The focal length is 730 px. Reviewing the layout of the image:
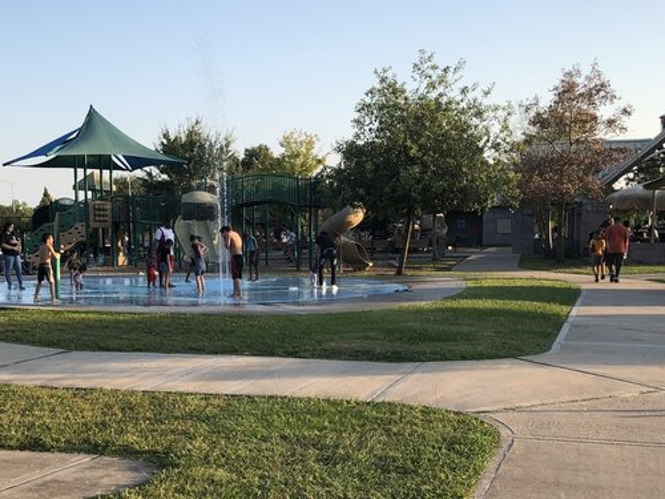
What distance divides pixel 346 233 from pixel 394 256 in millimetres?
8688

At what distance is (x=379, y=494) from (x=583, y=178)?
989 inches

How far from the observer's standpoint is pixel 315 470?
4.35 metres

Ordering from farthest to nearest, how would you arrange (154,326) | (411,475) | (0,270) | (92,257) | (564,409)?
(92,257) → (0,270) → (154,326) → (564,409) → (411,475)

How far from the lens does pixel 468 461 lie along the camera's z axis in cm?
449

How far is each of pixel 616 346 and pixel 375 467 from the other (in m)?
5.62

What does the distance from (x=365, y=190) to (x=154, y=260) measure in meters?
6.88

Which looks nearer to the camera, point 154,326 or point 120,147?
point 154,326

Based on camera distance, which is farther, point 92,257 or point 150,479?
point 92,257

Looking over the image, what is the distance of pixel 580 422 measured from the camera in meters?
5.51

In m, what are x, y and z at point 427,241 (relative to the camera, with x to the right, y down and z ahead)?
(5.52, -0.46, 42.23)

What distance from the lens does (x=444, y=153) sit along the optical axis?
71.9 feet

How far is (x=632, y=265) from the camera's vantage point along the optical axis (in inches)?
1028

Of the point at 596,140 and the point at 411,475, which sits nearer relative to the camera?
the point at 411,475

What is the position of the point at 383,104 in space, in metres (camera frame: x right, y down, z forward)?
(1.57, -4.43, 22.30)

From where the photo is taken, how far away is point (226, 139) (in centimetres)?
5270

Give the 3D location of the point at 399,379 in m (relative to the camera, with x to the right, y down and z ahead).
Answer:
(0.65, 1.26, 7.03)

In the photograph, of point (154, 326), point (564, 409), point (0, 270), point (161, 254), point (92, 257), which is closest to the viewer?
point (564, 409)

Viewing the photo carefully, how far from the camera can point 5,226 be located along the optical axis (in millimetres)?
17955

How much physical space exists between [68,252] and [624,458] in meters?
26.5

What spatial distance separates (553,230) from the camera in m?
44.1

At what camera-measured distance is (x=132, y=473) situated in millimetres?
4424

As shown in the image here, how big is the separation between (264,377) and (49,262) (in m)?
9.47
